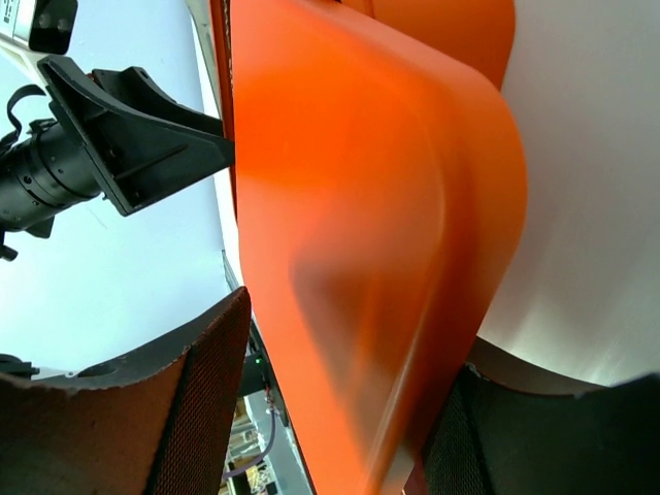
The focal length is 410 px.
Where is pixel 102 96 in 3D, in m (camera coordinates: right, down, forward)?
(-0.140, -0.092, 0.244)

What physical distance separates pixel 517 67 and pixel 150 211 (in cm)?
77.2

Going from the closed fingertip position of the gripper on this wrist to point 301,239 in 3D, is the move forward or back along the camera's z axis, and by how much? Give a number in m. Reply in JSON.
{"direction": "back", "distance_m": 0.022}

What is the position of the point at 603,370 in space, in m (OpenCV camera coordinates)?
(0.085, 0.039, 0.124)

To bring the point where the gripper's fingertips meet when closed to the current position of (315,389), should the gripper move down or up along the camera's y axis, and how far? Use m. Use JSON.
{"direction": "down", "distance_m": 0.030}

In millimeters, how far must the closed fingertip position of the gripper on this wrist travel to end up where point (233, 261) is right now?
661

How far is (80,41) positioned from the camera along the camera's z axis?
23.52 inches

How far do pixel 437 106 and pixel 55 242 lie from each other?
85.0cm

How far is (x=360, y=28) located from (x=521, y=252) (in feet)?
0.313

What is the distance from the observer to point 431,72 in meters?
0.069

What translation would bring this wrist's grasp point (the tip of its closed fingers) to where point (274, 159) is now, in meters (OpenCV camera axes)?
(-0.017, -0.049, -0.005)

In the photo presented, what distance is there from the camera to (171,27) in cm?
63.7

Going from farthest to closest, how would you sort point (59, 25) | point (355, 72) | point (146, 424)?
point (59, 25) > point (355, 72) > point (146, 424)

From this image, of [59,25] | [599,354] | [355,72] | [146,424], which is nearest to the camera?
[146,424]

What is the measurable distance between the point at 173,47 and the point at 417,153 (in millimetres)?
715

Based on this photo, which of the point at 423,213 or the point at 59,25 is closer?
the point at 423,213

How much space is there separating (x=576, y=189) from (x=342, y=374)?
3.44 inches

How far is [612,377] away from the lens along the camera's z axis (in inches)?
4.82

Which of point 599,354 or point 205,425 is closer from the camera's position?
point 205,425

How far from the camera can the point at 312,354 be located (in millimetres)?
133

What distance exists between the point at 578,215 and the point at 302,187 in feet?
0.273

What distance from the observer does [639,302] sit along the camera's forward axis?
110 mm

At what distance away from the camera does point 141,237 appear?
80.3cm

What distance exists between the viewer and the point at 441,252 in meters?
0.066

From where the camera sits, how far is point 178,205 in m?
0.798

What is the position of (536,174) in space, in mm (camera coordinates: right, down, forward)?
(67, -23, 130)
